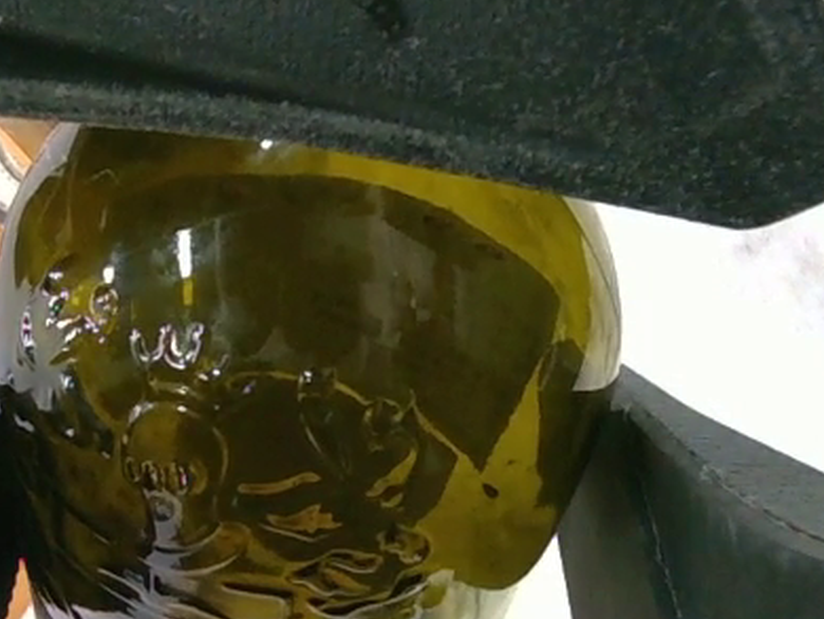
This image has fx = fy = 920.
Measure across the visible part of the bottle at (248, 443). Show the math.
Actual span ≈ 6.6 cm
Edge pixels: (6, 426), (582, 468)
Apparent span = √((582 − 6)² + (468 − 426)²) = 578 px
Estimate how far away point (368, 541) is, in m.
0.095
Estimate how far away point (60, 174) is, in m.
0.097
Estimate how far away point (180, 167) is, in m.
0.090
